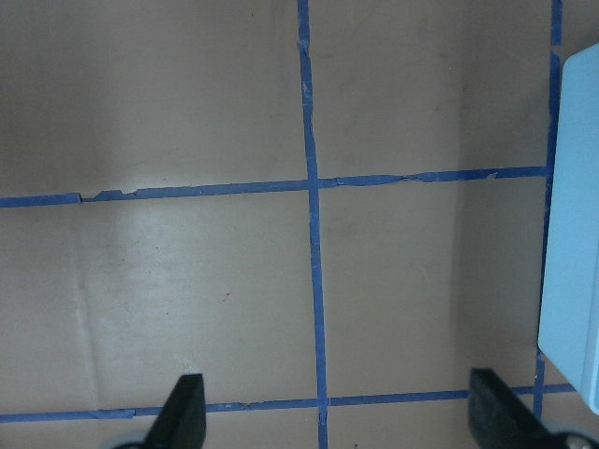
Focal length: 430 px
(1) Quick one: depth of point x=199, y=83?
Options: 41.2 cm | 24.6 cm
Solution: 41.2 cm
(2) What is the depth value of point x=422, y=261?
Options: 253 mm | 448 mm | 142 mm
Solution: 448 mm
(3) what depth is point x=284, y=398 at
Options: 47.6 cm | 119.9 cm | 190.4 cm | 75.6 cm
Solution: 47.6 cm
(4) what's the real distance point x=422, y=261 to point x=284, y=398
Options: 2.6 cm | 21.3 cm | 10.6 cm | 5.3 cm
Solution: 21.3 cm
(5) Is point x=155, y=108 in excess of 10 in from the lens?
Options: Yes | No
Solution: Yes
